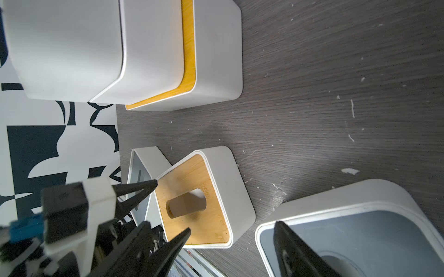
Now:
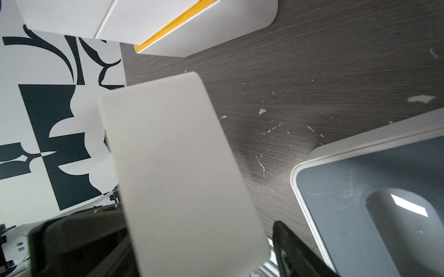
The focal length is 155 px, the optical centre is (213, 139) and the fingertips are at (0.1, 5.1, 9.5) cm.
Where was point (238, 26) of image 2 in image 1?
[211, 99]
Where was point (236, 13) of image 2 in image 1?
[207, 95]
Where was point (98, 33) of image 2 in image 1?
[92, 100]
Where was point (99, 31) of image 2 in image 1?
[92, 99]
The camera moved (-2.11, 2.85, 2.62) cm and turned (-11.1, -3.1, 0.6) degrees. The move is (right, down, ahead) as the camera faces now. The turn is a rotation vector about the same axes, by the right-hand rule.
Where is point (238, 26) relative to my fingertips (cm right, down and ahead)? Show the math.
Same point in image 1: (211, 99)
Lens distortion: small, but non-square pixels can throw off triangulation
Depth: about 18.4 cm
Right of the camera: about 2.9 cm
Down from the camera: about -12.6 cm
Offset = (right, down, depth) - fingertips = (2.9, -12.6, 18.4) - (0.1, 5.1, 9.5) = (2.8, -17.7, 8.9) cm
If I closed now, would that point be between the fingertips? no
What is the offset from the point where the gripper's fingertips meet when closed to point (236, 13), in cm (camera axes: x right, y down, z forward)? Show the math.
Same point in image 1: (207, 95)
Lens distortion: small, but non-square pixels can throw off triangulation
Depth: about 15.1 cm
Right of the camera: about 2.2 cm
Down from the camera: about -11.5 cm
Offset = (right, down, depth) - fingertips = (2.2, -11.5, 15.1) - (0.1, 5.1, 9.5) = (2.1, -16.6, 5.6) cm
If I closed now, would that point be between the fingertips? no
